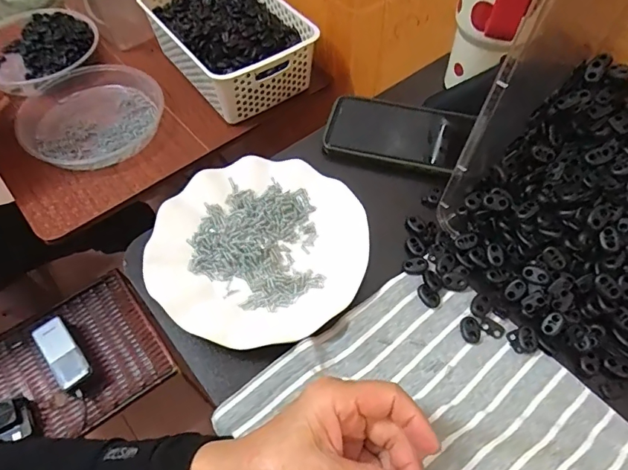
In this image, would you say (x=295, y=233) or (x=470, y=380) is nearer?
(x=470, y=380)

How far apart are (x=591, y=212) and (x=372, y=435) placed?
0.238 m

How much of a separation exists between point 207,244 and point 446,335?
0.217m

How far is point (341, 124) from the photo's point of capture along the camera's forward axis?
25.62 inches

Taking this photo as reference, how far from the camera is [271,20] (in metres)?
0.823

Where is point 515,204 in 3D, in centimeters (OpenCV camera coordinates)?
(16.8, -2.5, 38.4)

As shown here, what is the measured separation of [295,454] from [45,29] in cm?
99.4

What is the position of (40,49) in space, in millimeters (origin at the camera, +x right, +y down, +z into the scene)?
(-536, -364, 901)

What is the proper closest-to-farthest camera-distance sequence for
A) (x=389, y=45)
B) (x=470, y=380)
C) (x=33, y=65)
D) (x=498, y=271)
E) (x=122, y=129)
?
(x=470, y=380)
(x=498, y=271)
(x=389, y=45)
(x=122, y=129)
(x=33, y=65)

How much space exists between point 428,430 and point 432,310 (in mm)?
121

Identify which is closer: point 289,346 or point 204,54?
point 289,346

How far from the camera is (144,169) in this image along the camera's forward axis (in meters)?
0.748

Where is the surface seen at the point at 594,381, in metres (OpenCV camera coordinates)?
(0.215, 0.112, 0.351)

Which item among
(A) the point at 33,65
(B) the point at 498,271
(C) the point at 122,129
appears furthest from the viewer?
(A) the point at 33,65

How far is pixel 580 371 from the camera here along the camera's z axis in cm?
35.3

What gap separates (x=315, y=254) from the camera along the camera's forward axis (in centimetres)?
40.9

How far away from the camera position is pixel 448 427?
1.060 ft

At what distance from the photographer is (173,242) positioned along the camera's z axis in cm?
40.0

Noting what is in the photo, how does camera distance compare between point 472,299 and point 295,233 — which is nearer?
point 472,299

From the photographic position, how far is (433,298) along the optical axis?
0.382m

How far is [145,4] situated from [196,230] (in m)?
0.617

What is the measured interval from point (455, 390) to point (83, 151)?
2.296ft

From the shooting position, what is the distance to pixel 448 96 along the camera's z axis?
20.05 inches
